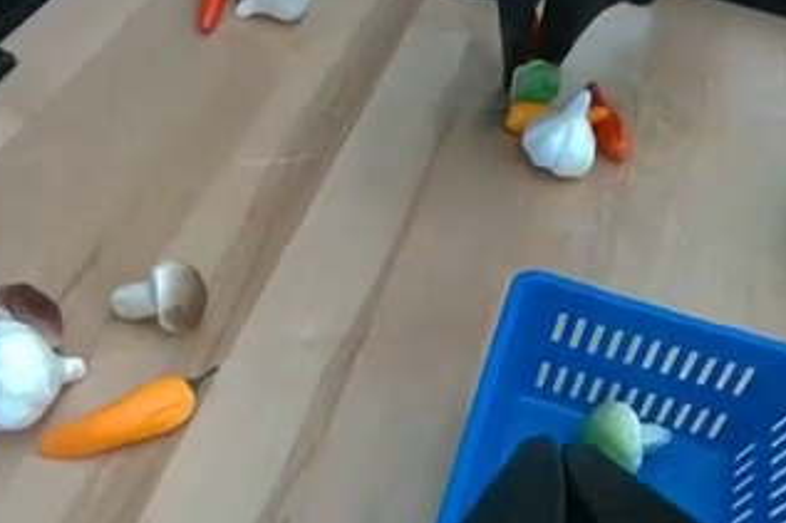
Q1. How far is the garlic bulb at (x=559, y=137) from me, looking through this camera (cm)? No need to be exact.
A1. 39 centimetres or so.

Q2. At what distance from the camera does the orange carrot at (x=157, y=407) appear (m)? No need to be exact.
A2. Approximately 0.28 metres.

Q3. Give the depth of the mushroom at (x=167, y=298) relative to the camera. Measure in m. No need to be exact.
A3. Its depth is about 0.30 metres.

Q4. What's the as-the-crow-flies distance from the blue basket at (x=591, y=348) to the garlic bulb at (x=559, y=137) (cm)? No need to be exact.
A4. 14 centimetres

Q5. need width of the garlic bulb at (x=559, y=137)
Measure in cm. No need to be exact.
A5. Approximately 3 centimetres.

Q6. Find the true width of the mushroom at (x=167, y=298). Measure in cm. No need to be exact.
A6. That'd be about 3 centimetres.

